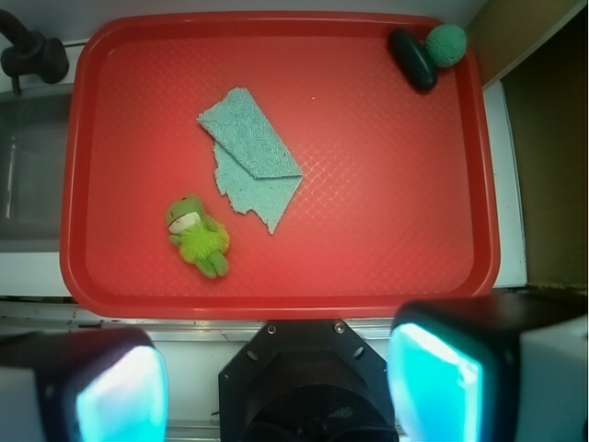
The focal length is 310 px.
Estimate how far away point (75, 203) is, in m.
0.277
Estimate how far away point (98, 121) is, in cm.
29.1
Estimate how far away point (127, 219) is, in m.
0.283
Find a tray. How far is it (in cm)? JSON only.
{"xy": [396, 184], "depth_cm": 28.6}
